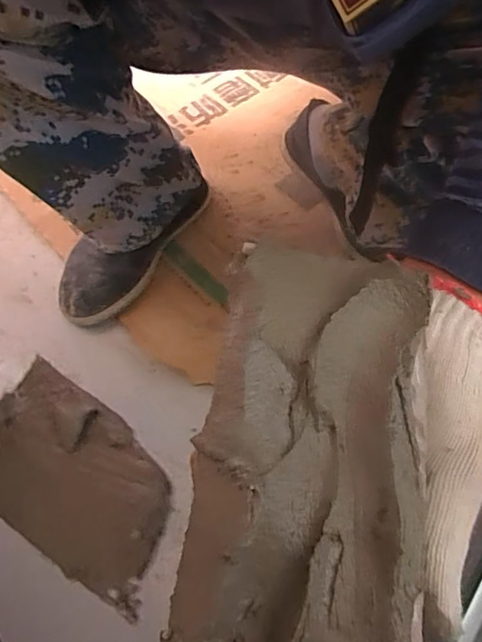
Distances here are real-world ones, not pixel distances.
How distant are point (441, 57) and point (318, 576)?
1.203ft

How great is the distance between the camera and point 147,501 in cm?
19.8

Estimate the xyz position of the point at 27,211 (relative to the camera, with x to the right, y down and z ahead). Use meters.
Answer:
(-0.301, -0.158, 0.719)

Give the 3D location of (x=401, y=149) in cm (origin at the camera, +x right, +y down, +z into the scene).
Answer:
(14.1, -15.1, 41.4)

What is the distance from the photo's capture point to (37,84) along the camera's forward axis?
354mm

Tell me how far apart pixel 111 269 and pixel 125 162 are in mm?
154

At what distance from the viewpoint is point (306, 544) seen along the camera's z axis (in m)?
0.167

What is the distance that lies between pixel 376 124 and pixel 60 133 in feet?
0.914

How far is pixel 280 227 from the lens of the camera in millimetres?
679

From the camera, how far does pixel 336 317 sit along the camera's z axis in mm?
191

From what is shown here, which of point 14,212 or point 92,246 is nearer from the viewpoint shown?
point 92,246

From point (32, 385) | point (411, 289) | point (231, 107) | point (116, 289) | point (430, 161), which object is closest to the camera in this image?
point (411, 289)

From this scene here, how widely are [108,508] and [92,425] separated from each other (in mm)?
37

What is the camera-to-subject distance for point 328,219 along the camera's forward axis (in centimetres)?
66.2

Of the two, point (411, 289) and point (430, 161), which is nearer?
point (411, 289)

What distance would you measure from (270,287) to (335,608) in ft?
0.373

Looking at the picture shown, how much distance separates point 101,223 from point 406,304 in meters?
0.418

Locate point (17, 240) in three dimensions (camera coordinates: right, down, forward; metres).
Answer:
(-0.304, -0.113, 0.699)

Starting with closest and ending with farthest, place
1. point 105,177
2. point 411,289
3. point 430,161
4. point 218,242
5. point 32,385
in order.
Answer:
point 411,289, point 32,385, point 430,161, point 105,177, point 218,242

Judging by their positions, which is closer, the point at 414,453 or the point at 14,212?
the point at 414,453

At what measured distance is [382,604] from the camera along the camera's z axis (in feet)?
0.526

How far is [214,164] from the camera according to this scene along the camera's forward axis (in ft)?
2.429

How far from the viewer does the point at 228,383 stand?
0.618ft
